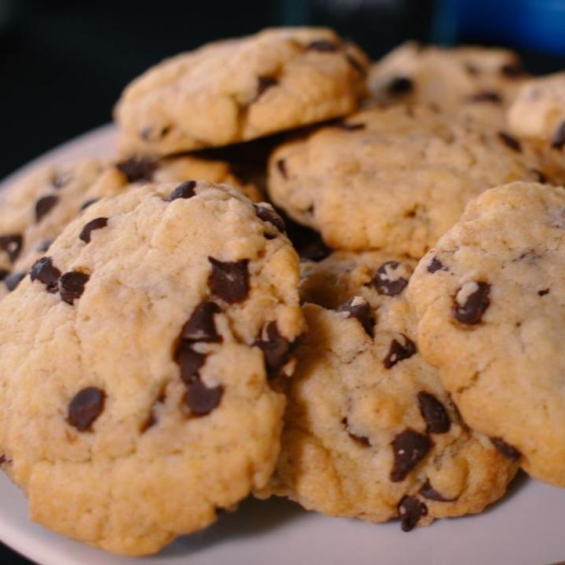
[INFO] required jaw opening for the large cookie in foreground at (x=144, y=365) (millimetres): 77
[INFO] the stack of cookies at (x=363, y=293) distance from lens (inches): 10.5
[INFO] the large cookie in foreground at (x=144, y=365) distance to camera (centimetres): 23.6
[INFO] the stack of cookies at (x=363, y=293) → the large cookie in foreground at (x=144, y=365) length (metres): 0.055
